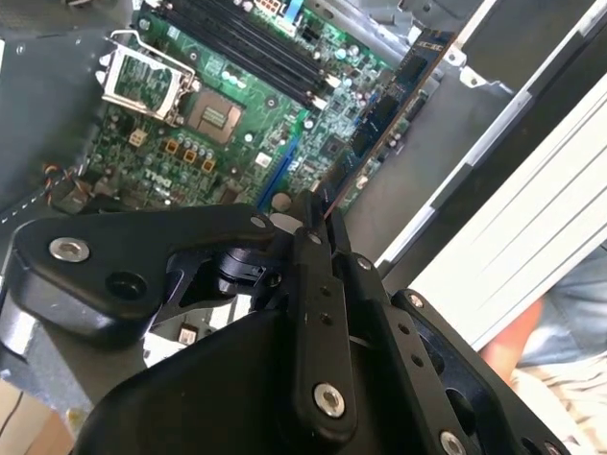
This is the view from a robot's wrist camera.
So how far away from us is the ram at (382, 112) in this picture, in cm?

Approximately 14.3 cm

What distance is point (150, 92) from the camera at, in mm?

Approximately 334 mm

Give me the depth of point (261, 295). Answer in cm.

Approximately 11.3 cm

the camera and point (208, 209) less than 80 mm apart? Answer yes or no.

No

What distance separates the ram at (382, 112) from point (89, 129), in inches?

Approximately 12.3 in

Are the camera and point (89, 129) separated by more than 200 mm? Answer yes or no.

Yes

